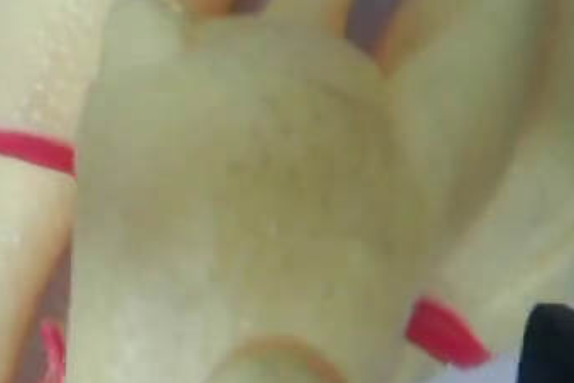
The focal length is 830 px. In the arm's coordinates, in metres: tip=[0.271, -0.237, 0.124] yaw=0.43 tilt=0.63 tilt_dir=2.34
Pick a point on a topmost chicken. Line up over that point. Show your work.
Topmost chicken: at (237, 226)
Spot straight below the gripper: (230, 352)
Error right in the image ≈ 0.002 m
Error up in the image ≈ 0.021 m
Image right, in the arm's axes = (cos(yaw), sin(yaw)) = (cos(0.43), sin(0.43)) = (0.909, 0.417)
Image up, in the arm's axes = (-sin(yaw), cos(yaw)) = (-0.417, 0.909)
Move = error right × image right + error up × image up = 0.002 × (0.909, 0.417) + 0.021 × (-0.417, 0.909) = (-0.007, 0.020) m
New position = tip + move = (0.271, -0.237) + (-0.007, 0.020) = (0.264, -0.217) m
Distance to move = √((-0.007)² + 0.020²) = 0.021 m
Lined up already (within 0.02 m)? 0.021 ≥ 0.02, so no
